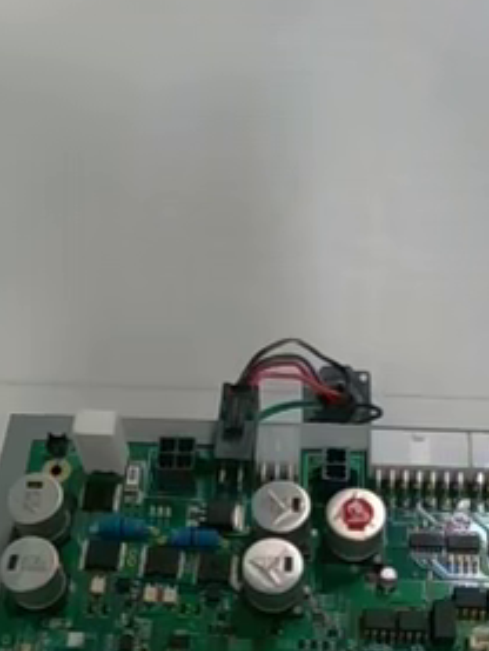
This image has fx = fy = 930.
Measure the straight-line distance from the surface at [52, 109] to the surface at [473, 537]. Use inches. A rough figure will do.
20

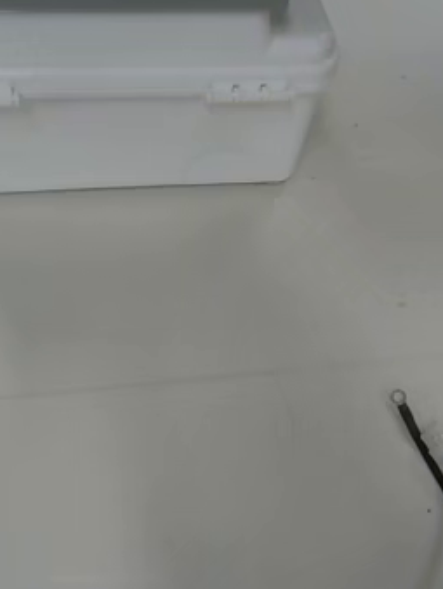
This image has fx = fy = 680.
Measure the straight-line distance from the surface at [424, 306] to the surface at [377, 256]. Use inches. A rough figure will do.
2

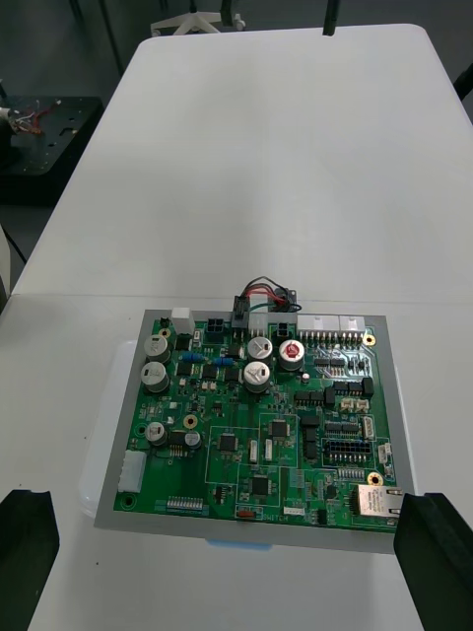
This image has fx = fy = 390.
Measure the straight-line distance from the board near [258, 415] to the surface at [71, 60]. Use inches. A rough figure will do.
133

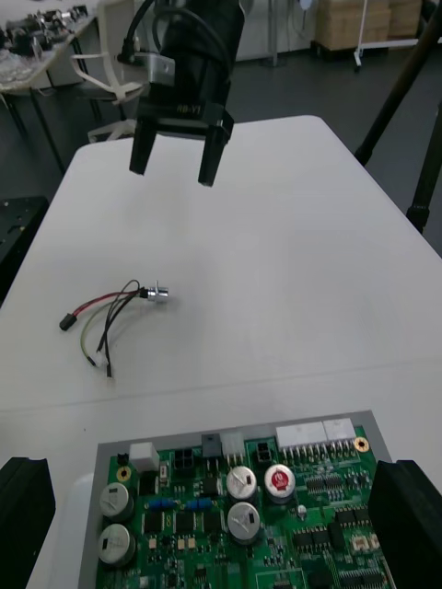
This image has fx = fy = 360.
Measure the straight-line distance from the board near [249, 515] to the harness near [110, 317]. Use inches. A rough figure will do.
15

